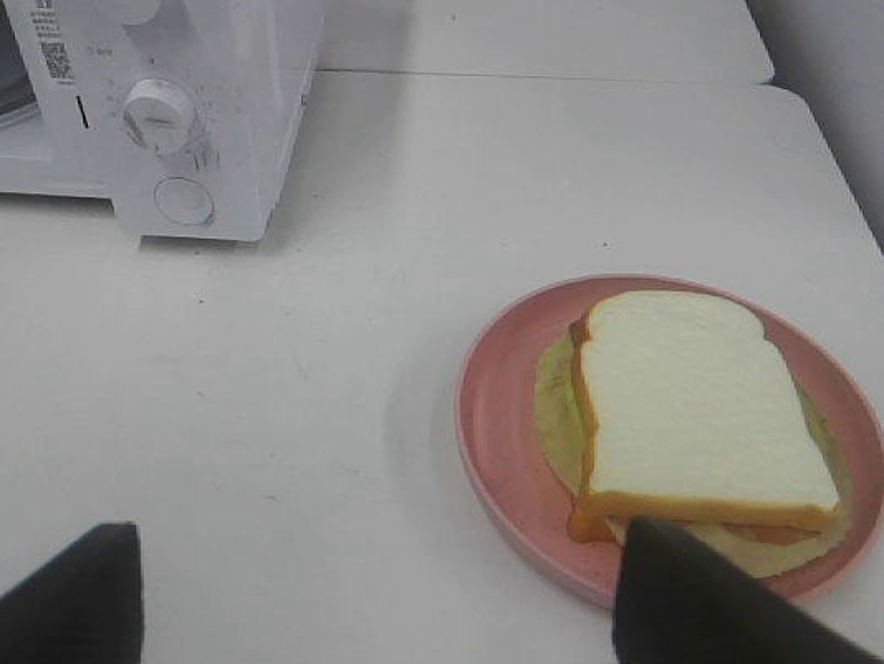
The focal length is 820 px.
gripper pushed 50 centimeters where it points... still short of the pink plate at (500, 436)?
A) Yes
B) No
B
I'm aiming for the pink plate at (500, 436): left or right from here?
A) left
B) right
B
